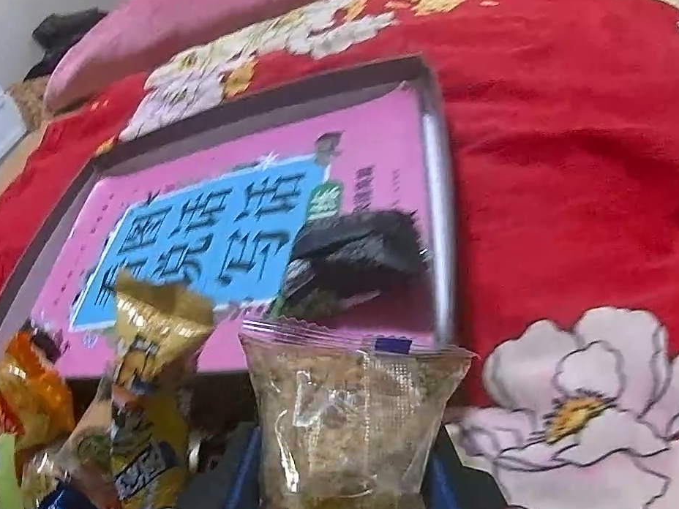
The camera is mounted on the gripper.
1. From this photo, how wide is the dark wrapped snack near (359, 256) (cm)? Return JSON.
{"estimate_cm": 3.8}
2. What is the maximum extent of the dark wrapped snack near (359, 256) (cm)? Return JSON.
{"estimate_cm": 5.7}
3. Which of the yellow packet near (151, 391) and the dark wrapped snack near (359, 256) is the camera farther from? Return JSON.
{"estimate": "dark wrapped snack"}
